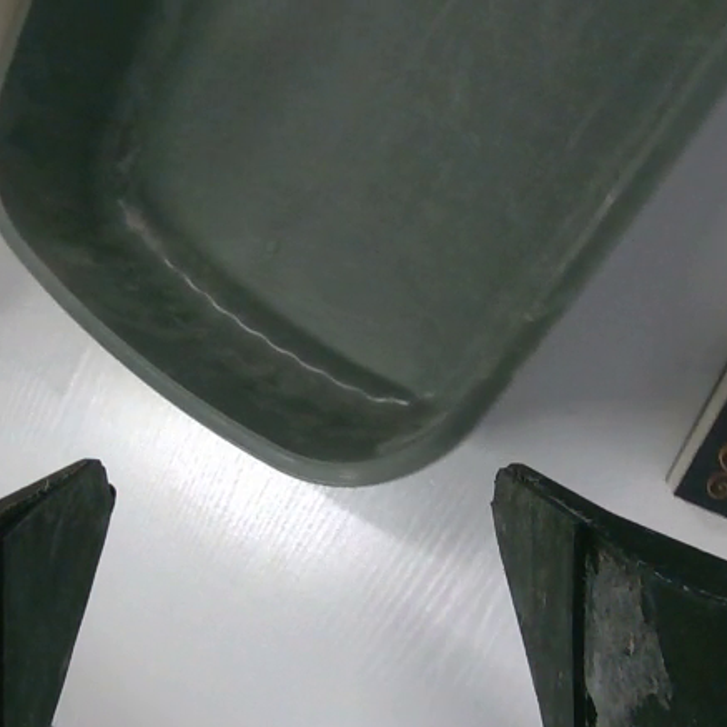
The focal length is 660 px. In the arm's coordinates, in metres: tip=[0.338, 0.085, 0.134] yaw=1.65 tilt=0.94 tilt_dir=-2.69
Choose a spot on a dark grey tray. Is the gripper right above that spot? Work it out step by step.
Dark grey tray: pixel (363, 200)
Where the gripper would land: (404, 443)
Error right in the picture: about -0.040 m
Error up in the picture: about 0.094 m
Picture right, in the arm's axes = (cos(yaw), sin(yaw)) = (cos(1.65), sin(1.65)) = (-0.079, 0.997)
Picture up, in the arm's axes = (-sin(yaw), cos(yaw)) = (-0.997, -0.079)
Move = error right * picture right + error up * picture up = -0.040 * (-0.079, 0.997) + 0.094 * (-0.997, -0.079) = (-0.091, -0.047) m
New position = tip + move = (0.338, 0.085) + (-0.091, -0.047) = (0.247, 0.038) m
Length of the move = sqrt((-0.091)^2 + (-0.047)^2) = 0.102 m
Lined up (within 0.02 m)? 0.102 >= 0.02, so no
